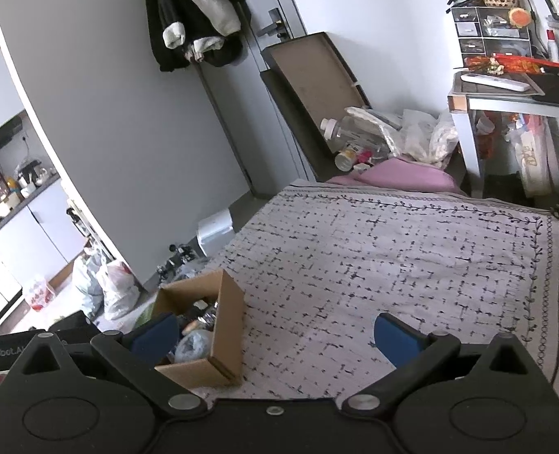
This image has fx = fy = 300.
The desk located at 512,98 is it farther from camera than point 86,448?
Yes.

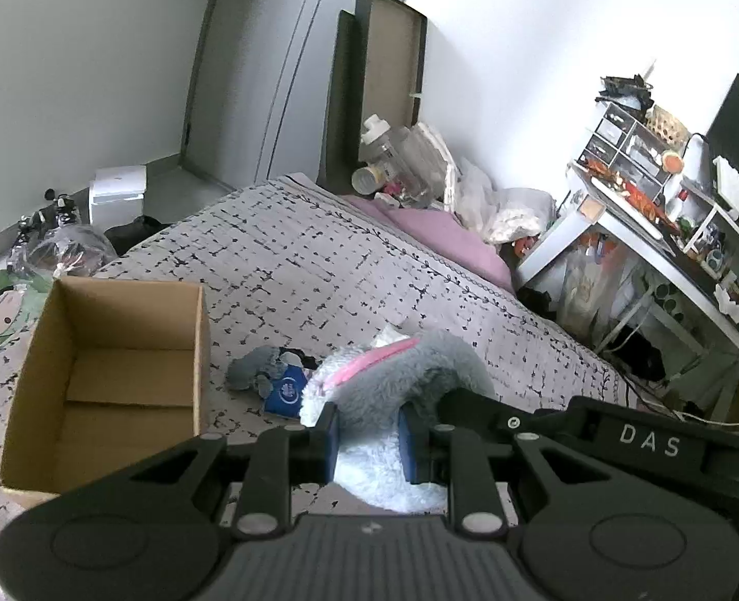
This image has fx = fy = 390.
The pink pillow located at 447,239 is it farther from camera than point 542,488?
Yes.

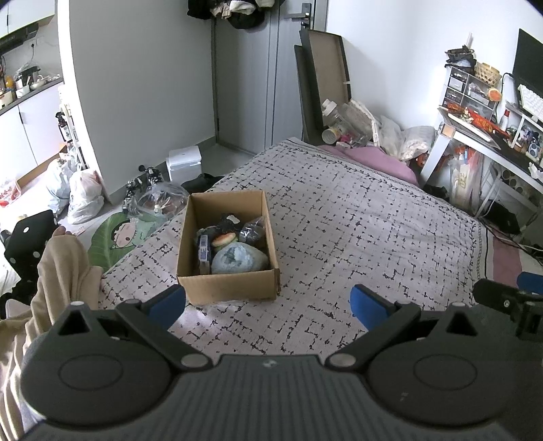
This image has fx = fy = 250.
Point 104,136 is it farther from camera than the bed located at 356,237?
Yes.

